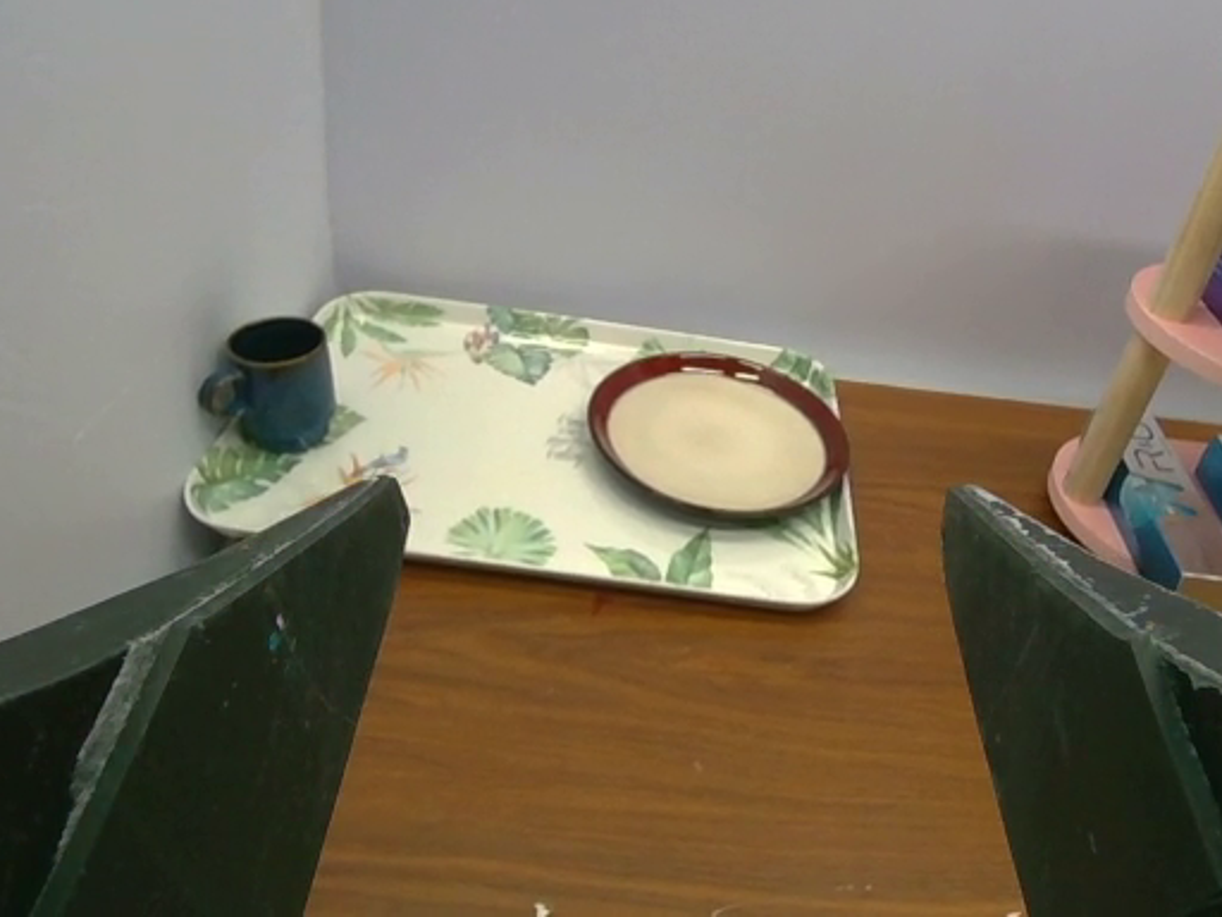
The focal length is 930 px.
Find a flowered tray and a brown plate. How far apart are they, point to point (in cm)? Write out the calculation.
Flowered tray: at (464, 397), depth ≈ 73.6 cm
Brown plate: at (719, 438), depth ≈ 72.9 cm
Difference in the image plane ≈ 20.5 cm
Depth difference = 73.6 - 72.9 = 0.7 cm
Total distance = sqrt(difference in the image plane^2 + depth difference^2) = sqrt(20.5^2 + 0.7^2) = 20.5 cm
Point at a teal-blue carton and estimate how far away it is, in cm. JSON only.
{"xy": [1175, 536], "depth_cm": 62.6}
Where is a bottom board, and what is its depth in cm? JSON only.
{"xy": [1091, 524], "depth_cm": 68.8}
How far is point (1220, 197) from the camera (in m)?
0.576
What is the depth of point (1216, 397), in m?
0.904
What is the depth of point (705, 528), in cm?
65.4
